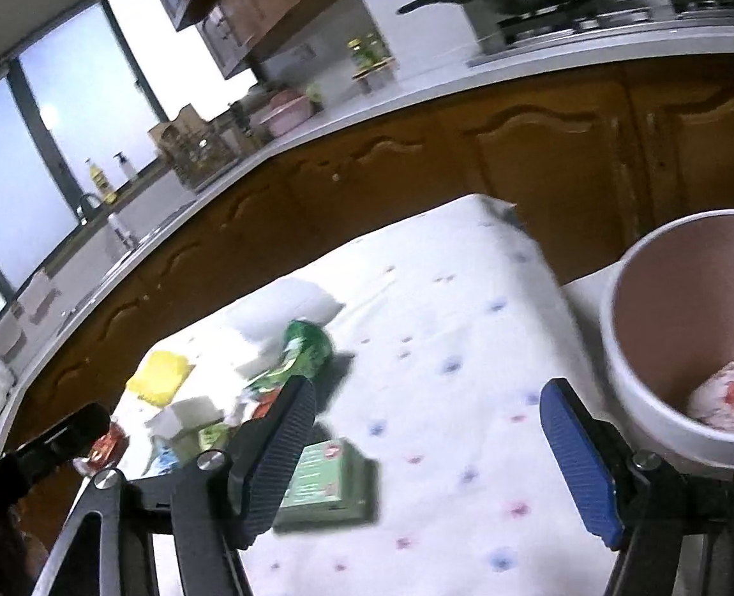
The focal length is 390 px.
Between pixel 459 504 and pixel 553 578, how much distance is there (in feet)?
0.24

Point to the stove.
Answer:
(576, 20)

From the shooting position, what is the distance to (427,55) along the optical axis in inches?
41.08

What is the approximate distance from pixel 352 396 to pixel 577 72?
639 mm

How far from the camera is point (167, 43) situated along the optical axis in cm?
169.2

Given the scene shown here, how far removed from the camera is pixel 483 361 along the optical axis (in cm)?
27.4

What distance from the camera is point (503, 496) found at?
0.19m

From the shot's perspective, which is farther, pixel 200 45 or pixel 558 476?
pixel 200 45

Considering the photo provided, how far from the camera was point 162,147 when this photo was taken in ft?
5.21

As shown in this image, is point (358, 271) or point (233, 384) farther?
point (358, 271)

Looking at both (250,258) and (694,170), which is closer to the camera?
(694,170)

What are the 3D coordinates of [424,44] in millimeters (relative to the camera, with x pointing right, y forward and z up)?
(152, 1021, 778)

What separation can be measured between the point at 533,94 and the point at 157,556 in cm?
89.0

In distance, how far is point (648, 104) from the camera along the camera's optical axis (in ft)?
1.56

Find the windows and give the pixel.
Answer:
[27,141]

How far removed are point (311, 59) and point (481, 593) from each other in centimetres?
213.3

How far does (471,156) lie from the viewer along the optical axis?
84.7 cm

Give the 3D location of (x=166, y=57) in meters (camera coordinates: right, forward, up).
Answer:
(-1.201, 1.720, 1.320)

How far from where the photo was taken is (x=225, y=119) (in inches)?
68.35
